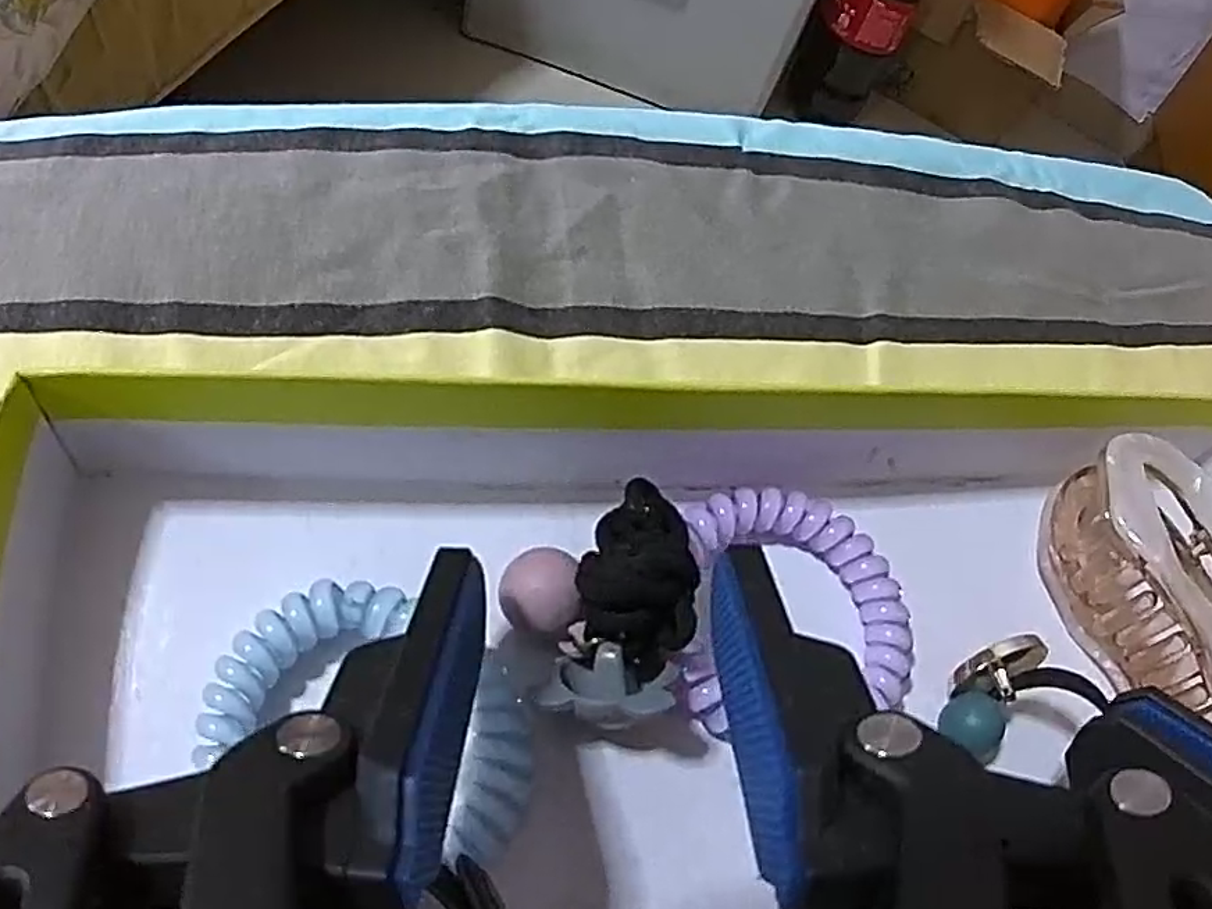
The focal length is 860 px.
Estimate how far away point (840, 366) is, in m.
0.190
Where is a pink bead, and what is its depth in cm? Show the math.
Pixel: (539, 577)
Edge pixels: (538, 546), (538, 633)
Apparent span = 633 - 546 = 87 px
Actual span ≈ 1.4 cm
Depth = focal length × actual span / apparent span = 860 × 1.4 / 87 = 13.8 cm
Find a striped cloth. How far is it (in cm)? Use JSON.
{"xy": [841, 282], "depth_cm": 20.4}
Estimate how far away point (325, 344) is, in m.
0.164
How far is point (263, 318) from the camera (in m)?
0.164
